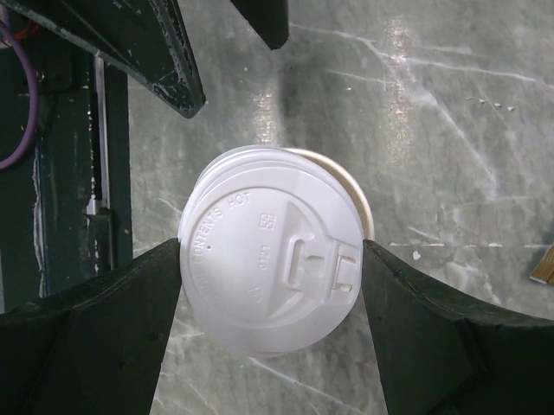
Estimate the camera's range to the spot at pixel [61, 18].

approx. 0.119m

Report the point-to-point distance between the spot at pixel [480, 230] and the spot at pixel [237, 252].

approx. 0.204m

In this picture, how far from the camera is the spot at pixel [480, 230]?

approx. 0.255m

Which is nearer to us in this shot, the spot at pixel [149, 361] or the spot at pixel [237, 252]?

the spot at pixel [149, 361]

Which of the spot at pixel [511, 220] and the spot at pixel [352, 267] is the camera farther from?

the spot at pixel [511, 220]

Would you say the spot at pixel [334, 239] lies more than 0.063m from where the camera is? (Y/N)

Y

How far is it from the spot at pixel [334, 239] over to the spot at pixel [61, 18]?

approx. 0.130m

